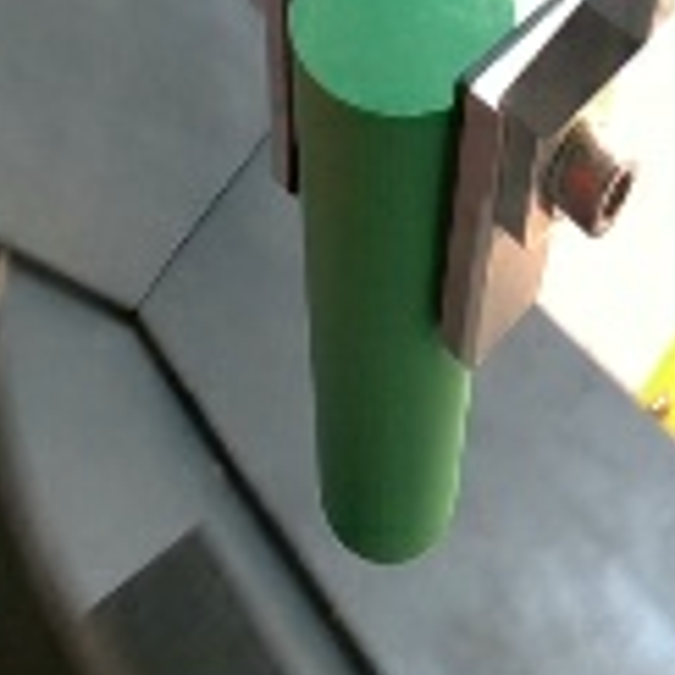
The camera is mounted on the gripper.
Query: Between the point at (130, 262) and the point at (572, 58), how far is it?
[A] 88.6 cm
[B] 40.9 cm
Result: B
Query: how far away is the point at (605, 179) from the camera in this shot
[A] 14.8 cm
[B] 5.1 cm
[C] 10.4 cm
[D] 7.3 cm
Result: C
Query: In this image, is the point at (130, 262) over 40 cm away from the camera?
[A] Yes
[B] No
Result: A
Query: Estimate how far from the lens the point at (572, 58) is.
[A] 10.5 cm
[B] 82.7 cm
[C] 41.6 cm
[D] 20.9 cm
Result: A
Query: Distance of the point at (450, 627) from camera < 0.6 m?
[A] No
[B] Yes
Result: B
